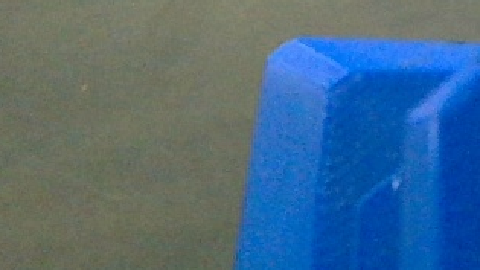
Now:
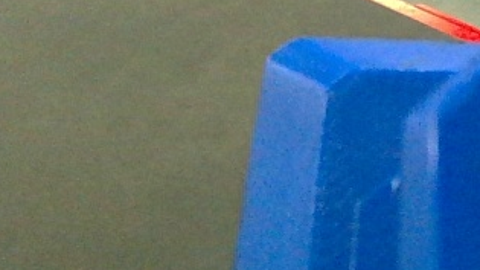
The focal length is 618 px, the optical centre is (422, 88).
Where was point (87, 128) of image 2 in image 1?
hidden
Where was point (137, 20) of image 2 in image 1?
out of view
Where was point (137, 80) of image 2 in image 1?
[442, 34]
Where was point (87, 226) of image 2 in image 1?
hidden
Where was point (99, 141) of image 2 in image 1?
hidden
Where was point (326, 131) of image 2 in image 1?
on the gripper
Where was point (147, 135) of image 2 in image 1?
hidden
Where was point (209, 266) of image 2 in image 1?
out of view
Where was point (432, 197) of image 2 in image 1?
on the gripper
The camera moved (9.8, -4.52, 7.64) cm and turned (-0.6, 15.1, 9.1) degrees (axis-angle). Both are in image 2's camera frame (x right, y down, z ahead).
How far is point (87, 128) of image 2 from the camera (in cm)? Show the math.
Same point in image 1: hidden, so can't triangulate
Estimated depth ≈ 47.8 cm
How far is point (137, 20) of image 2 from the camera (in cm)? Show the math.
Same point in image 1: out of view, so can't triangulate
Estimated depth ≈ 65.7 cm
